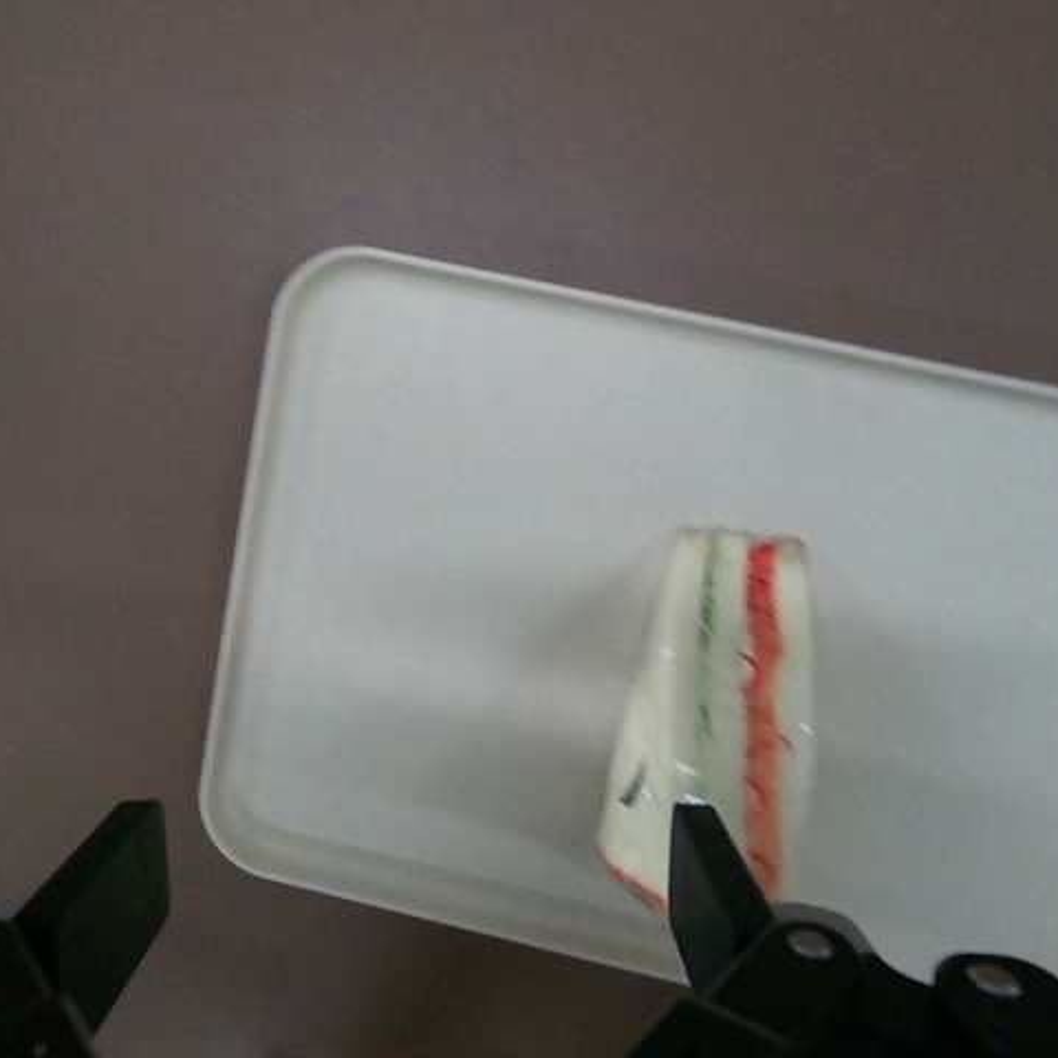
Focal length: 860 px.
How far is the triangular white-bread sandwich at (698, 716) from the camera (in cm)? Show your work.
True size ≈ 6.5 cm
Opposite edges: (627, 703), (809, 738)
Size in the image = √((809 - 627)² + (738 - 703)²) = 185 px
Depth = focal length · true size / size in the image = 860 · 6.5 / 185 = 30.2 cm
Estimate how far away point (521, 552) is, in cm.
34.4
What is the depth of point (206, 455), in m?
0.352
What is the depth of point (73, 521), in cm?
36.3
